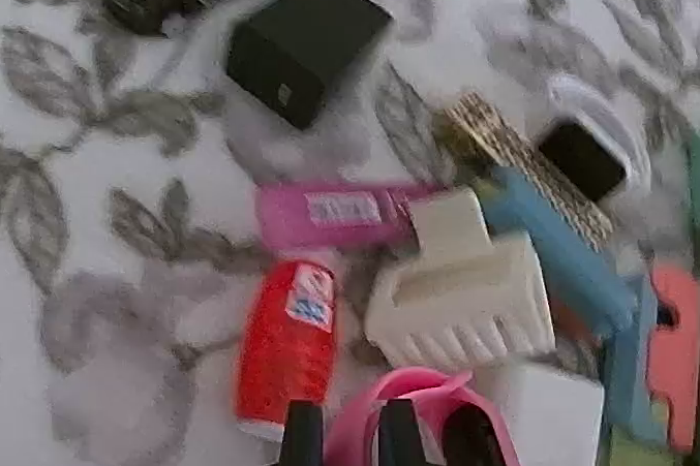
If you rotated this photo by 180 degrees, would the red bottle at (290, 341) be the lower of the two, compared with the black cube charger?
no

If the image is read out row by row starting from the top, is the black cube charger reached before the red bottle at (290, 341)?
yes

